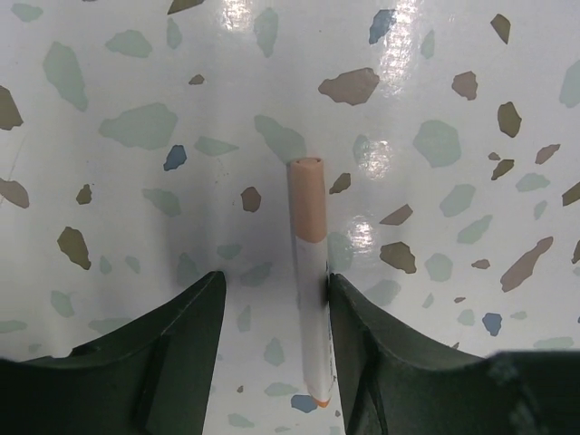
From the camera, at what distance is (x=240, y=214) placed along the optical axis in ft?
0.460

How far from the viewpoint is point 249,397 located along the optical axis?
182 mm

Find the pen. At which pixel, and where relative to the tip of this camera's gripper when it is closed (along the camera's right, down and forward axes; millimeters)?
(308,273), offset (14, -2, 3)

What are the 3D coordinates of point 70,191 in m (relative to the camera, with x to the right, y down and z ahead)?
(-0.085, -0.011, 0.131)

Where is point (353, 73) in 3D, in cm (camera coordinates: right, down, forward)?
(2.0, -5.1, 12.2)

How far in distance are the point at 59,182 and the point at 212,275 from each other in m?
0.067

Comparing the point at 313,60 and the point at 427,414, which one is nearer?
the point at 427,414

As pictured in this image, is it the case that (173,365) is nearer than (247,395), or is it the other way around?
(173,365)

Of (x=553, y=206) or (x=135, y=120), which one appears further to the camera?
(x=553, y=206)

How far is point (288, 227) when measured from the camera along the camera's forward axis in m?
0.144

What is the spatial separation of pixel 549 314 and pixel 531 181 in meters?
0.075

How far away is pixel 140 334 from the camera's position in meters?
0.081

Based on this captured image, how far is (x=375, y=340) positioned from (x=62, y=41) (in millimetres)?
129

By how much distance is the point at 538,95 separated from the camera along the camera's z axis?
5.10 inches

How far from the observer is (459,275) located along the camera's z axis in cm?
16.0

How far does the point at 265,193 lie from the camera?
0.137 meters

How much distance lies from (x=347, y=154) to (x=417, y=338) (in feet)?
0.246

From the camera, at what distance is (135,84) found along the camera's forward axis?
11.8cm
